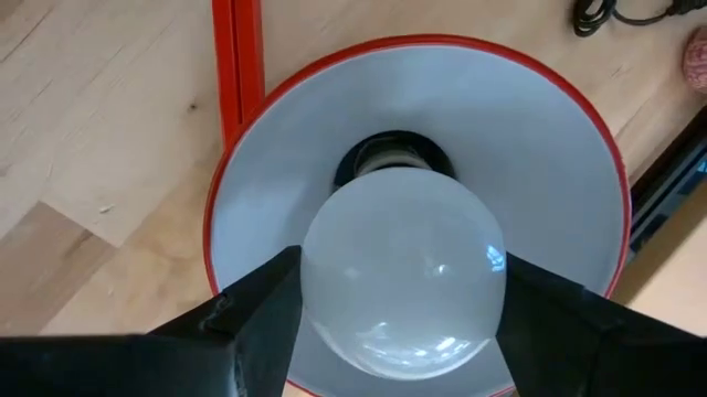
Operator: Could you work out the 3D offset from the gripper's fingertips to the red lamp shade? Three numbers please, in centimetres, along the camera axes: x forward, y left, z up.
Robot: [-0.8, -0.6, 3.9]
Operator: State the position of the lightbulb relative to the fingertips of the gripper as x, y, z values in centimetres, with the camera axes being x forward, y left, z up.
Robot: [-2.1, 0.0, 0.0]
